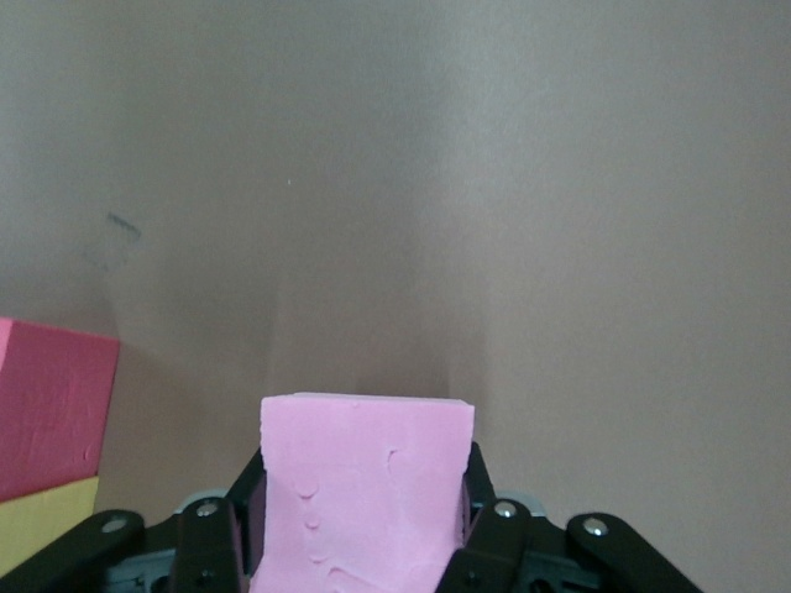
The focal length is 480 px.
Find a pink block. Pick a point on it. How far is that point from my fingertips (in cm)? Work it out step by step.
Where the fingertips would meet: at (369, 482), depth: about 16.4 cm
Pink block: at (365, 477), depth: about 13.4 cm
Forward = object depth - fingertip depth = 13.4 - 16.4 = -3.0 cm
Right of the fingertips: about 0.1 cm
Down from the fingertips: about -1.3 cm
Straight-line distance = sqrt(forward^2 + right^2 + down^2) = sqrt((-3.0)^2 + 0.1^2 + (-1.3)^2) = 3.3 cm
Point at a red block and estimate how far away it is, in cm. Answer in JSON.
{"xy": [51, 407], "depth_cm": 17.6}
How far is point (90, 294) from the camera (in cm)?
21.8
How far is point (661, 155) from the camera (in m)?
0.227
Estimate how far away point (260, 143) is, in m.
0.231
